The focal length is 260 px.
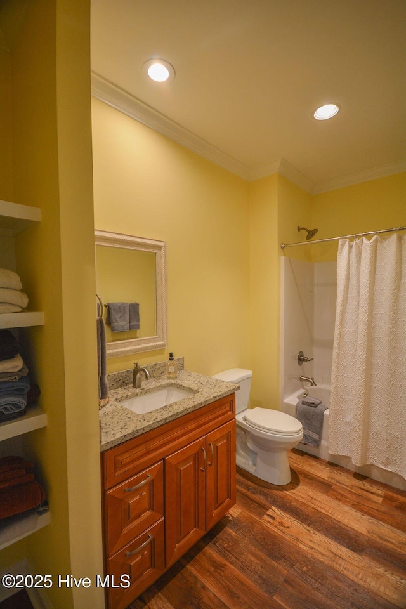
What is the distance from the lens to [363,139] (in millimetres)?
2043

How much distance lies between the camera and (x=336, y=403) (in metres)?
2.17

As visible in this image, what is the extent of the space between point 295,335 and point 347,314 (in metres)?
0.60

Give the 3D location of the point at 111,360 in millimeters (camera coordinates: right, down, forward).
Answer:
(-558, 338, 1572)

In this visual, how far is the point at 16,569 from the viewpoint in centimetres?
123

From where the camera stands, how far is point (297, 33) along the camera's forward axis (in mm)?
1215

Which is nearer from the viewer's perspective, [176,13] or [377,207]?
[176,13]

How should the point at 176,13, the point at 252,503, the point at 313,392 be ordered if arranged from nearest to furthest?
the point at 176,13 → the point at 252,503 → the point at 313,392

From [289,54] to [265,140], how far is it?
73cm

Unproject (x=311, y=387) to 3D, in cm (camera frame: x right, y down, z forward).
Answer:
(116, 90, 278)

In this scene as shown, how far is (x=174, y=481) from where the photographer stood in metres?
1.25

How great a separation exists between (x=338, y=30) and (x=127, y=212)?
54.3 inches

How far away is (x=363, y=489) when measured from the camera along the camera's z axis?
6.40 ft

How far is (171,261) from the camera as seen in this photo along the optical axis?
188cm

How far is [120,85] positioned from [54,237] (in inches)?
47.5

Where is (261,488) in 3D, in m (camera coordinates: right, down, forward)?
(0.44, 1.38, 1.95)

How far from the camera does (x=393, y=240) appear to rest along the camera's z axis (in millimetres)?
1945

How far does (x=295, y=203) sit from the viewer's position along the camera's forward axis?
105 inches

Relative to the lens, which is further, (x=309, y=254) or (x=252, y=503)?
(x=309, y=254)

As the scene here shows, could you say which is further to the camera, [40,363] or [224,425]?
[224,425]

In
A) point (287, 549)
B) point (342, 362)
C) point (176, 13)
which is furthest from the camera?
point (342, 362)

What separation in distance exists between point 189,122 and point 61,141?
1283 mm

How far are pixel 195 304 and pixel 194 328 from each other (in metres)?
0.19
